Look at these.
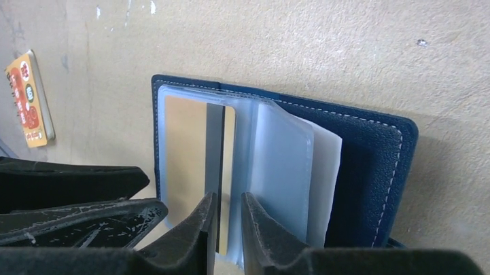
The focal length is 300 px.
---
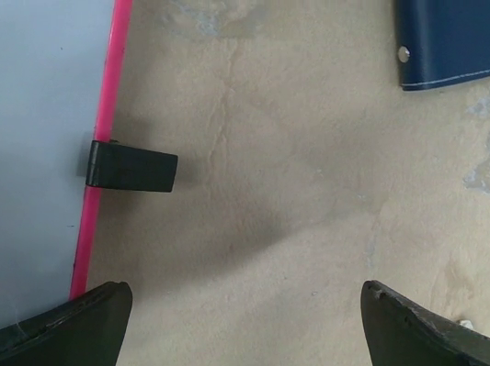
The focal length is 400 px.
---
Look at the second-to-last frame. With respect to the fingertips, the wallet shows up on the right side of the frame.
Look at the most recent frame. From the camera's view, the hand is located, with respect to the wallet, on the left.
